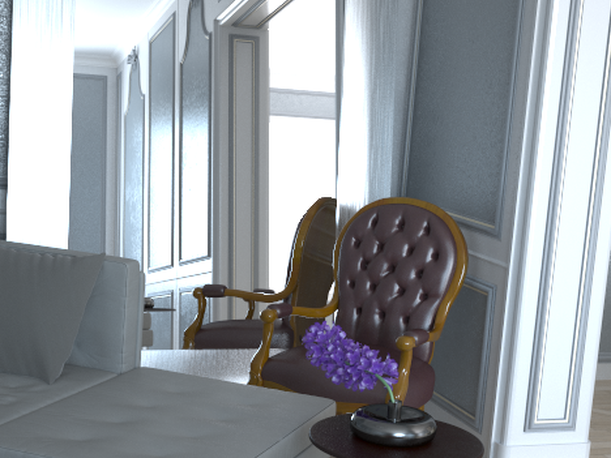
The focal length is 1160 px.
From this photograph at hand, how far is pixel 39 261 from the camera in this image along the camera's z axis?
10.4ft

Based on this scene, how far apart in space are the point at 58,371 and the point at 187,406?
1.21 ft

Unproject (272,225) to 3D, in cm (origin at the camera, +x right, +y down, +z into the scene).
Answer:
(-12, -1, 426)

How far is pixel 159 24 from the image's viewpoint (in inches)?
161

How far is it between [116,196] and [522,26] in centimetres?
150

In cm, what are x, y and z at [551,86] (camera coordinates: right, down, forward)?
(77, -44, 360)

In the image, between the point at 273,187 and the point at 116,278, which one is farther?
the point at 273,187

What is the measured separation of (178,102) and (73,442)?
179cm

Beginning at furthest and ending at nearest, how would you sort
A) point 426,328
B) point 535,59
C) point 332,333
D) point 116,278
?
point 426,328, point 535,59, point 116,278, point 332,333

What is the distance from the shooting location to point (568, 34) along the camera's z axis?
141 inches

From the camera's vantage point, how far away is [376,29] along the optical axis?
436 cm

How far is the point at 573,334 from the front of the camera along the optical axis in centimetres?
378

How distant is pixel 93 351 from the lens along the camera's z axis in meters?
3.24

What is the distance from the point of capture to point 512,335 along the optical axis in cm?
372

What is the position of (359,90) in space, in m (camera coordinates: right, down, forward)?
(0.20, -0.52, 4.35)

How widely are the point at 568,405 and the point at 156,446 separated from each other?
1690 millimetres

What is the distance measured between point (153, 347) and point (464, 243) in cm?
116

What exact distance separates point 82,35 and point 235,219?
2.74ft

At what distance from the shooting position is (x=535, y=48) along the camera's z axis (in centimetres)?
362

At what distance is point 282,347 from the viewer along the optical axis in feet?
14.1

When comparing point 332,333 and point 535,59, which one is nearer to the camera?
point 332,333

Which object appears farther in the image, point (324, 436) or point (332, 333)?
point (332, 333)

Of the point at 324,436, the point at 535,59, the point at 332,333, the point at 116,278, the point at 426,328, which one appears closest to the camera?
the point at 324,436
